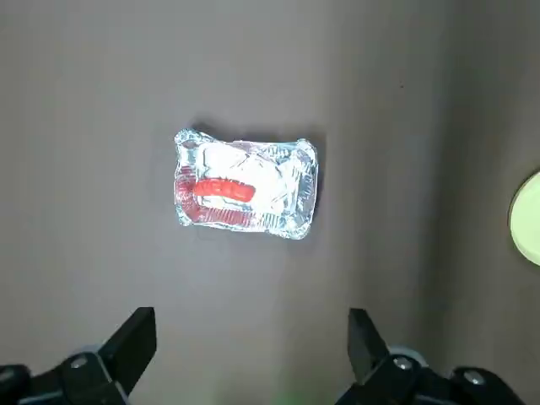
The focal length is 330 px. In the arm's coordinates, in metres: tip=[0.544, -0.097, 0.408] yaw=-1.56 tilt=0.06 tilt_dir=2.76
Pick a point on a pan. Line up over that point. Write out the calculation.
Pan: at (283, 189)
Going straight down, the gripper lands at: (276, 193)
Error right in the image ~ 0.011 m
Error up in the image ~ 0.007 m
Image right, in the arm's axes = (cos(yaw), sin(yaw)) = (cos(-1.56), sin(-1.56)) = (0.011, -1.000)
Image up, in the arm's axes = (-sin(yaw), cos(yaw)) = (1.000, 0.011)
Move = error right * image right + error up * image up = 0.011 * (0.011, -1.000) + 0.007 * (1.000, 0.011) = (0.007, -0.011) m
New position = tip + move = (0.544, -0.097) + (0.007, -0.011) = (0.551, -0.108) m
Length of the move = sqrt(0.007**2 + (-0.011)**2) = 0.013 m
Lined up before moving (within 0.02 m)? 0.013 < 0.02, so yes
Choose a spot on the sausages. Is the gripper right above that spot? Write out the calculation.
Sausages: at (224, 189)
Going straight down, the gripper lands at: (276, 193)
Error right in the image ~ -0.087 m
Error up in the image ~ 0.008 m
Image right, in the arm's axes = (cos(yaw), sin(yaw)) = (cos(-1.56), sin(-1.56)) = (0.011, -1.000)
Image up, in the arm's axes = (-sin(yaw), cos(yaw)) = (1.000, 0.011)
Move = error right * image right + error up * image up = -0.087 * (0.011, -1.000) + 0.008 * (1.000, 0.011) = (0.007, 0.087) m
New position = tip + move = (0.544, -0.097) + (0.007, 0.087) = (0.551, -0.010) m
Length of the move = sqrt(0.007**2 + 0.087**2) = 0.087 m
Lined up (within 0.02 m)? 0.087 >= 0.02, so no
